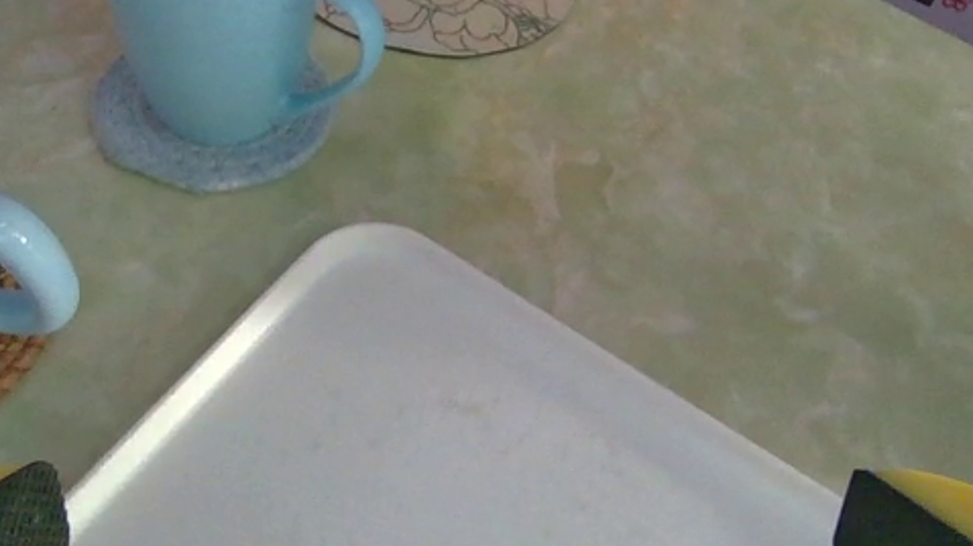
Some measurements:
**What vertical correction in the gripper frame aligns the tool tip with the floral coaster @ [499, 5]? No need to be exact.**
The gripper should go 5cm down.

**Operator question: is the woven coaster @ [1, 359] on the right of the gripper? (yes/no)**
no

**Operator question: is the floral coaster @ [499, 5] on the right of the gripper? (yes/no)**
yes

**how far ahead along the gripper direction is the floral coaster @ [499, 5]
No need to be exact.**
38cm along the approach axis.

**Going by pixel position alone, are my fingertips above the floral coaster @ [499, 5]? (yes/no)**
No.

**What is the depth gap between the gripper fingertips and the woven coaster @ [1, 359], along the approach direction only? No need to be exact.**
About 15cm along the axis.

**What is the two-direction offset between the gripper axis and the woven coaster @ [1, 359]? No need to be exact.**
You'd move 16cm left and 11cm down.

